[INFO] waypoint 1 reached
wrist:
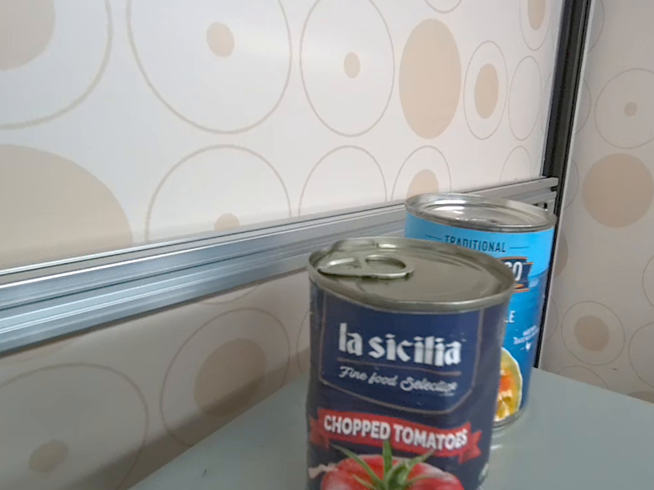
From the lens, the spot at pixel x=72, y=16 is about 26.0 cm away.
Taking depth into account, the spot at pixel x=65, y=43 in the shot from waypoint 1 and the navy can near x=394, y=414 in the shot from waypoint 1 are 23.6 cm apart.
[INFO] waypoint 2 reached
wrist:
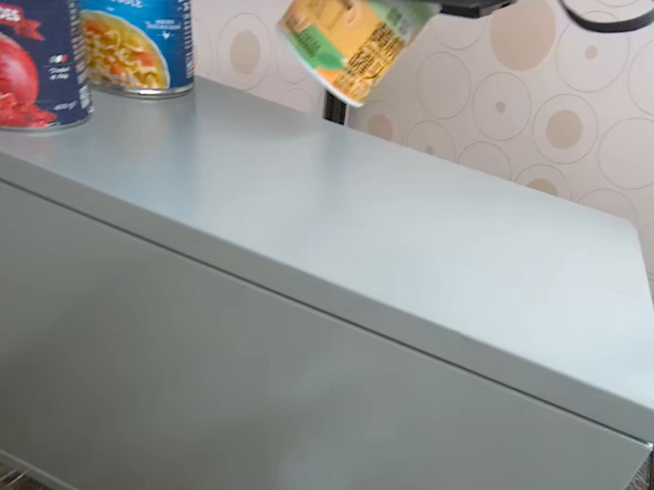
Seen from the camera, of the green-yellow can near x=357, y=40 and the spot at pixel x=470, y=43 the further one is the spot at pixel x=470, y=43.
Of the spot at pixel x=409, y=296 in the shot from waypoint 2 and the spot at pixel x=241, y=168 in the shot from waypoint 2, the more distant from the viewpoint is the spot at pixel x=241, y=168 in the shot from waypoint 2.
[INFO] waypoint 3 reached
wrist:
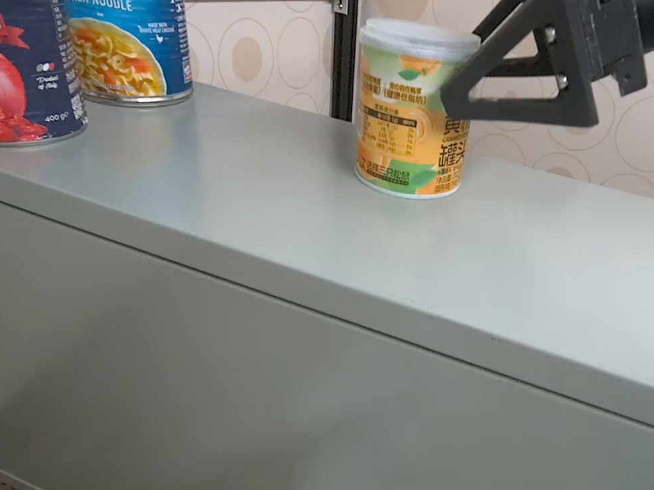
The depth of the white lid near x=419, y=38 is 23.7 cm.
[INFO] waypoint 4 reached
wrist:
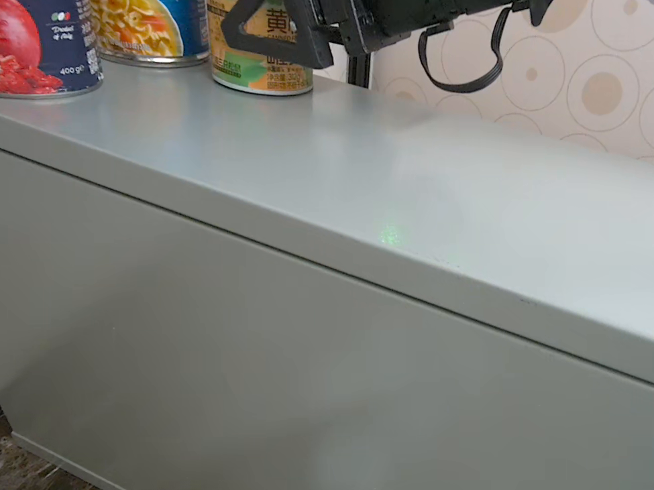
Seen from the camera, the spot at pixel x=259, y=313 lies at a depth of 25.2 cm.
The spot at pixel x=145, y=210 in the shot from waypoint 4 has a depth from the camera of 25.9 cm.
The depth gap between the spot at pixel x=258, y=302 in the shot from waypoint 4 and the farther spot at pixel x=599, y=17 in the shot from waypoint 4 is 33.5 cm.
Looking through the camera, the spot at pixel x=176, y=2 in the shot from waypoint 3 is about 38.0 cm away.
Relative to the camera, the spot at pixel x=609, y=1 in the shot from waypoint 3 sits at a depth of 18.8 cm.
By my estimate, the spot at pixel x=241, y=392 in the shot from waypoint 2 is 30.5 cm from the camera.
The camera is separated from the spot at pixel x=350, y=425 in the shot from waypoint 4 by 25.8 cm.
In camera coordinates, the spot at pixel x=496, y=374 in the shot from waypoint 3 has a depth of 18.7 cm.
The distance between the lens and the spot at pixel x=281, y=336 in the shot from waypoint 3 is 24.1 cm.
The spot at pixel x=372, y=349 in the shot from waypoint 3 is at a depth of 21.5 cm.
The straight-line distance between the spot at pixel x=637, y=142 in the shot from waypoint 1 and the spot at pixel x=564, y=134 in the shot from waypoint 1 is 10.7 cm.
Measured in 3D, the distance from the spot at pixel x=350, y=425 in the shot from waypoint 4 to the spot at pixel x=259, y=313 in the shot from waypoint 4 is 7.9 cm.
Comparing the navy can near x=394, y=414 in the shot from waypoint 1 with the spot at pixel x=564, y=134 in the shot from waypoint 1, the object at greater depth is the spot at pixel x=564, y=134 in the shot from waypoint 1.
